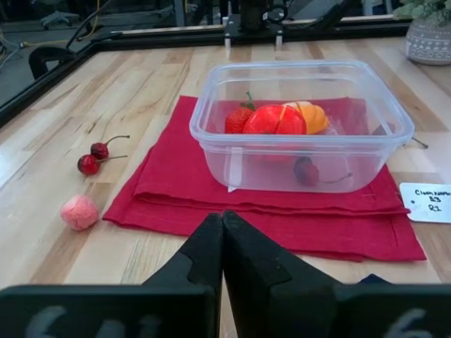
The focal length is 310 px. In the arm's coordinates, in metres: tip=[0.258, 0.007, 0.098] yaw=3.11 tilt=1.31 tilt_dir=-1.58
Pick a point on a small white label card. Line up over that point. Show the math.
Small white label card: at (437, 203)
Spot straight below the gripper: below the picture
Error right in the picture ≈ 0.192 m
Error up in the picture ≈ 0.117 m
Picture right, in the arm's axes = (cos(yaw), sin(yaw)) = (cos(3.11), sin(3.11)) = (-1.000, 0.032)
Picture up, in the arm's axes = (-sin(yaw), cos(yaw)) = (-0.032, -1.000)
Move = error right * picture right + error up * picture up = 0.192 * (-1.000, 0.032) + 0.117 * (-0.032, -1.000) = (-0.196, -0.111) m
Goal = tip + move = (0.258, 0.007) + (-0.196, -0.111) = (0.062, -0.104) m
Length of the move = sqrt((-0.196)^2 + (-0.111)^2) = 0.225 m
Lined up to begin with (within 0.02 m)? 0.225 >= 0.02, so no
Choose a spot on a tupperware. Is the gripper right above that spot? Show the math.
Tupperware: at (251, 160)
Spot straight below the gripper: below the picture
Error right in the picture ≈ 0.036 m
Error up in the picture ≈ 0.141 m
Picture right, in the arm's axes = (cos(yaw), sin(yaw)) = (cos(3.11), sin(3.11)) = (-1.000, 0.032)
Picture up, in the arm's axes = (-sin(yaw), cos(yaw)) = (-0.032, -1.000)
Move = error right * picture right + error up * picture up = 0.036 * (-1.000, 0.032) + 0.141 * (-0.032, -1.000) = (-0.041, -0.140) m
Goal = tip + move = (0.258, 0.007) + (-0.041, -0.140) = (0.217, -0.133) m
Length of the move = sqrt((-0.041)^2 + (-0.140)^2) = 0.146 m
Lined up (within 0.02 m)? 0.146 >= 0.02, so no
